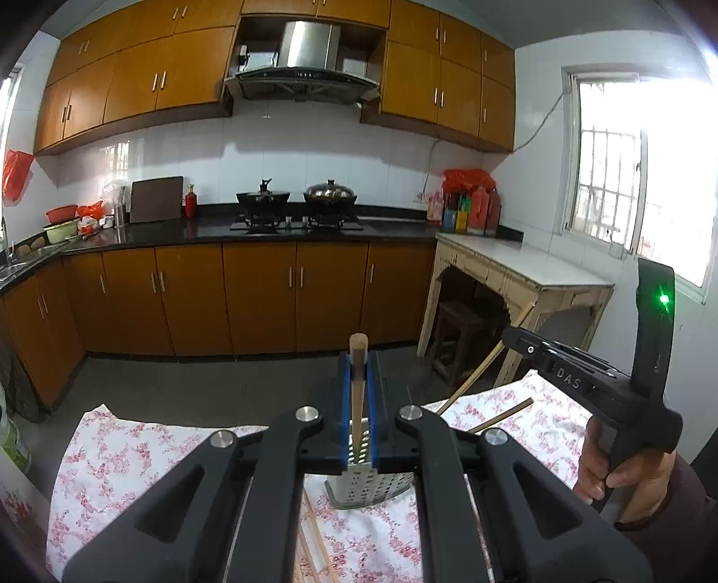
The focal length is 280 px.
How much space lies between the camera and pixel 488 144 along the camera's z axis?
167.6 cm

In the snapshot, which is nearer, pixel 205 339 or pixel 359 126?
pixel 205 339

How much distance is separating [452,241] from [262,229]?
3.235ft

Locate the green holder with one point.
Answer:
[373,487]

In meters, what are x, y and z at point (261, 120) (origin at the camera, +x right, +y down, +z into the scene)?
(-0.638, -1.134, 1.481)

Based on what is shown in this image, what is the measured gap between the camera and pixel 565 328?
4.648 feet

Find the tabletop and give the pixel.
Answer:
(135, 453)

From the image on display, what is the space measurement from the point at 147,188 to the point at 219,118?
26.37 inches

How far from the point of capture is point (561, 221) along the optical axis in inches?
56.43

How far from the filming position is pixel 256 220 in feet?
4.72

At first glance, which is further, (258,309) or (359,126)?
(359,126)

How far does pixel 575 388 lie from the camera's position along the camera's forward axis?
0.411ft

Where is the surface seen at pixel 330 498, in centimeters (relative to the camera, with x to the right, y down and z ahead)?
(-4.0, 30.2, 32.1)

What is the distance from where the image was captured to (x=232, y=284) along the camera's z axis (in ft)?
4.30

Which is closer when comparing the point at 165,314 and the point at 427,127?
the point at 165,314

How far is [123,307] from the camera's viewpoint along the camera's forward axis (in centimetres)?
113.9

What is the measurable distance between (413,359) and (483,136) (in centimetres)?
161.8

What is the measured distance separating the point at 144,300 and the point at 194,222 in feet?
1.84

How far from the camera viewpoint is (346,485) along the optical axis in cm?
27.8
